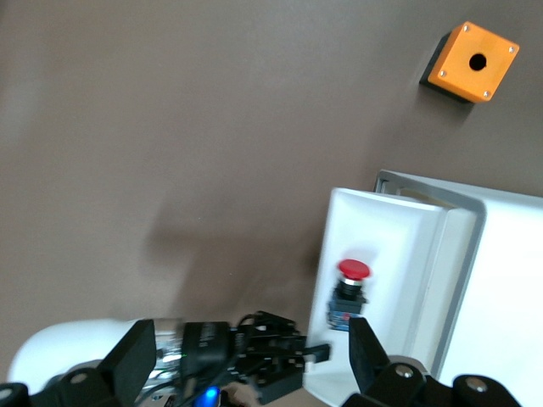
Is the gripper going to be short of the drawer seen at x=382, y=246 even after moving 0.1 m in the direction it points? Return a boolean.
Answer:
true
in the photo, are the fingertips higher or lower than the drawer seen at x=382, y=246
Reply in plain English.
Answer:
The fingertips are lower in the photo.
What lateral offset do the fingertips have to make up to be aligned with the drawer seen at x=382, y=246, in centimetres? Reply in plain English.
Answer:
The sideways correction needed to align the end effector with the drawer seen at x=382, y=246 is 13.6 cm right.
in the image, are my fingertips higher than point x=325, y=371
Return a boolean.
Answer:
True.
